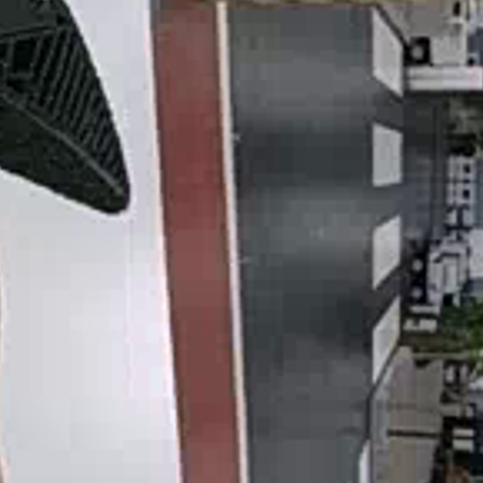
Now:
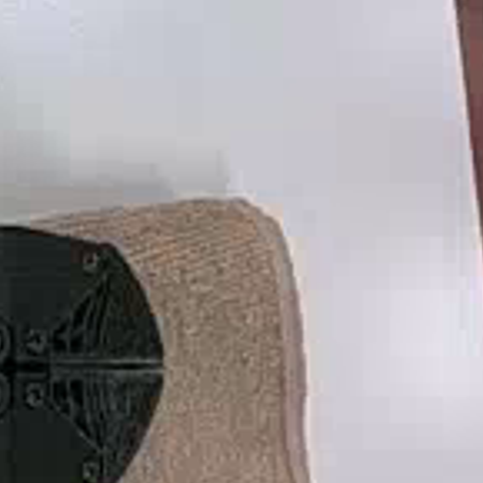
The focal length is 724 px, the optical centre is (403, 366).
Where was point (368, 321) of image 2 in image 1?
[54, 309]
